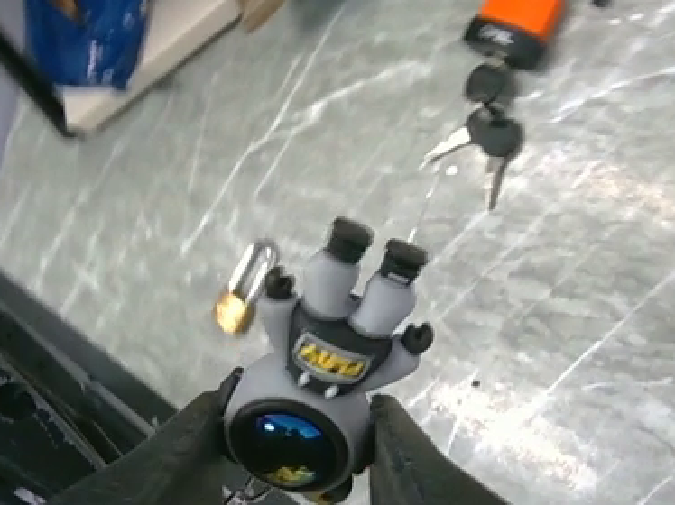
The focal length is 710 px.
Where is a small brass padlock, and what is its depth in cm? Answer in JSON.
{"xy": [233, 311], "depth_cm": 54.2}
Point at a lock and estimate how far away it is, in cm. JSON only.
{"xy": [515, 22], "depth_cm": 40.1}
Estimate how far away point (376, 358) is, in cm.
12.5
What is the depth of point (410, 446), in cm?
11.1
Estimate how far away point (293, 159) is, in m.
0.523
